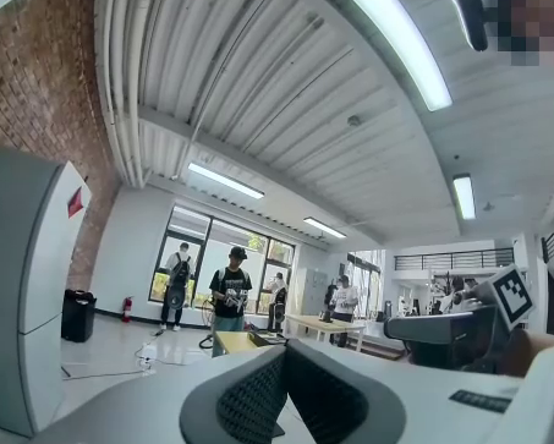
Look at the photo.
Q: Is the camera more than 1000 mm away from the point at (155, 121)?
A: yes
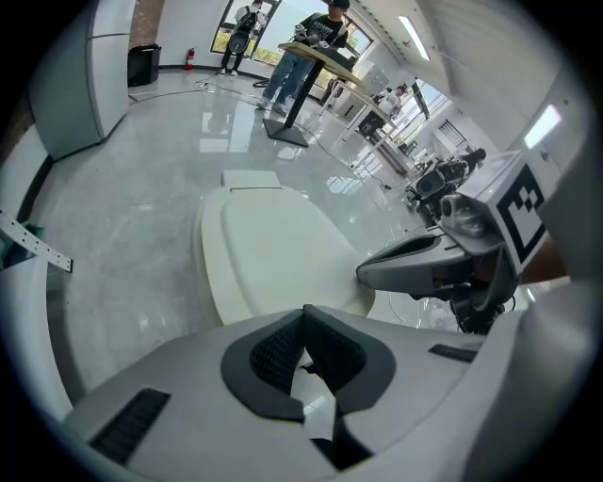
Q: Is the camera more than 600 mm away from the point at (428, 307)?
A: yes
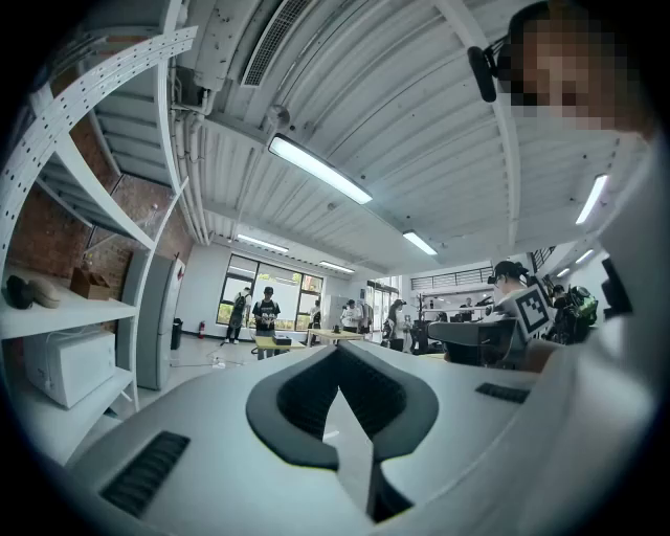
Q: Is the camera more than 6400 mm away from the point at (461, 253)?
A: no
